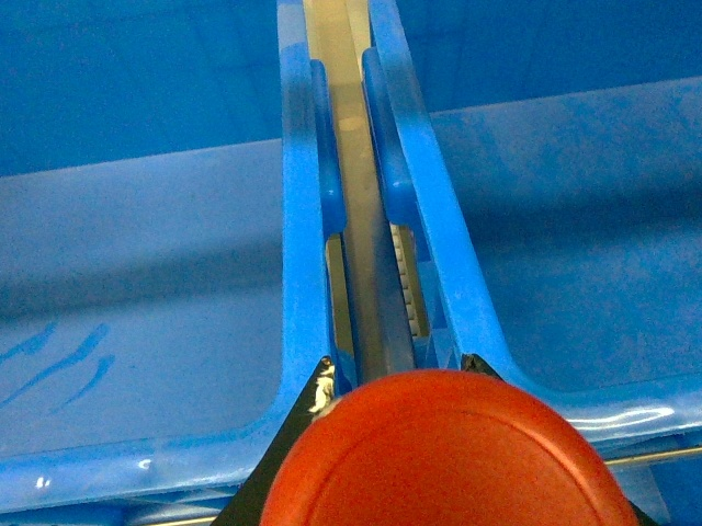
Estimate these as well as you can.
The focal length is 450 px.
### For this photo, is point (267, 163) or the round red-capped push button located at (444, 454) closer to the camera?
The round red-capped push button located at (444, 454)

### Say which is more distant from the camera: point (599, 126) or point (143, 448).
Point (599, 126)

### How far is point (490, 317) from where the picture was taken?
13.6 cm

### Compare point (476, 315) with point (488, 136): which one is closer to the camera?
Point (476, 315)

